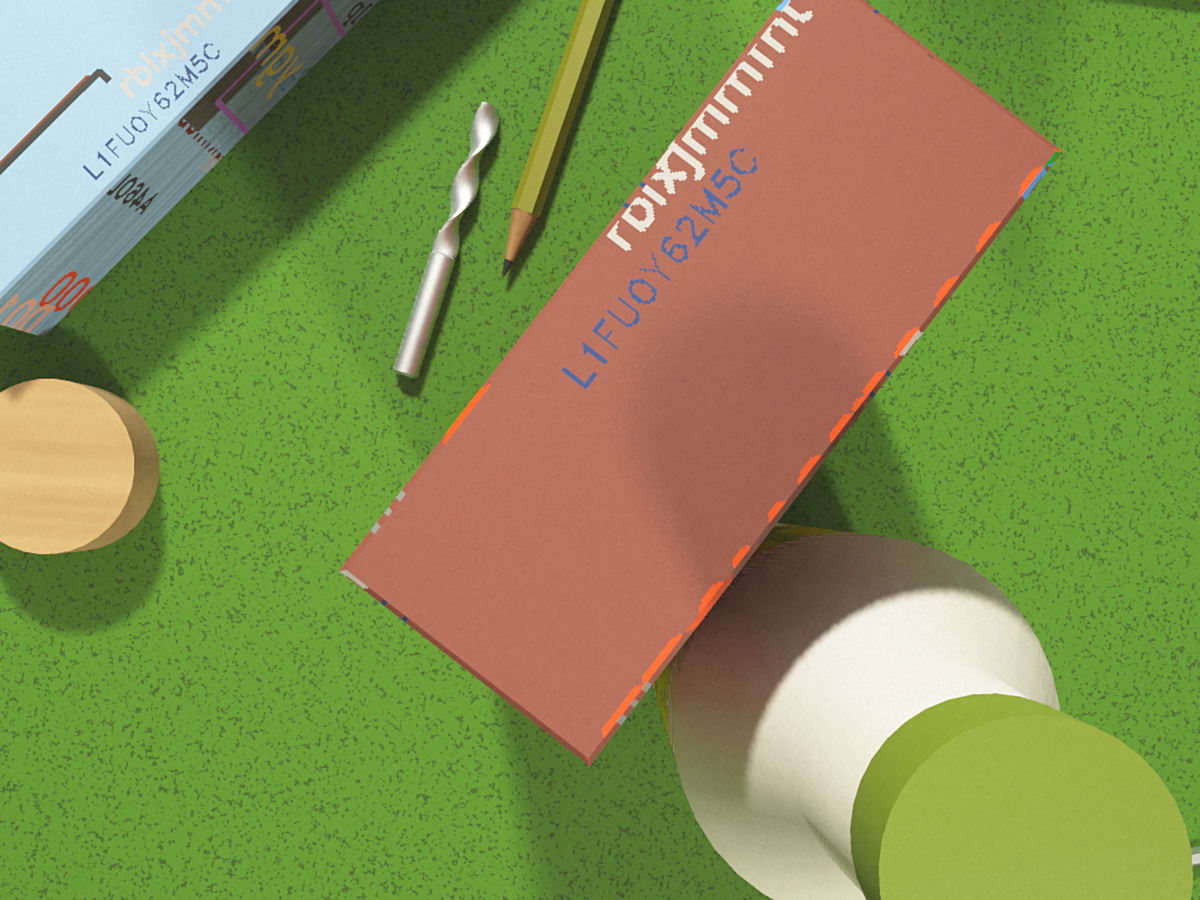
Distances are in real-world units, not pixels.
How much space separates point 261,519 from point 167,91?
10.4 cm

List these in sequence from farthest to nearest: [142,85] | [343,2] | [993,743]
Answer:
1. [343,2]
2. [142,85]
3. [993,743]

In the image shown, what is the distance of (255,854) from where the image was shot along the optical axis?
378 mm

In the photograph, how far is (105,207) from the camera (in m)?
0.349

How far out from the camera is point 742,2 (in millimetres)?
385

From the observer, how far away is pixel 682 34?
15.13 inches

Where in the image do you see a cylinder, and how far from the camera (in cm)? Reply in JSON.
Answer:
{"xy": [72, 467], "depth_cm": 36.0}

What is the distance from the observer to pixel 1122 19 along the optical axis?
0.385 m

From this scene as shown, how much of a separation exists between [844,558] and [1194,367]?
18.7 centimetres

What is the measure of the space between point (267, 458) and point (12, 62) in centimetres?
10.7

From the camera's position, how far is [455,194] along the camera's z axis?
37.9 centimetres

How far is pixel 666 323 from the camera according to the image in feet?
0.655

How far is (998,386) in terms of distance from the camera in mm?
382

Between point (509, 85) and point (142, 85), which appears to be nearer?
point (142, 85)

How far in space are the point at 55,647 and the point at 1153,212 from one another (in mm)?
289

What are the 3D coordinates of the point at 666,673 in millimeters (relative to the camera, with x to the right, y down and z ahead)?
(12, 40, 277)

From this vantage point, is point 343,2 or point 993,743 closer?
point 993,743

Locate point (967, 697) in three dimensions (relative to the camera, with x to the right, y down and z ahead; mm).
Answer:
(39, 26, 165)
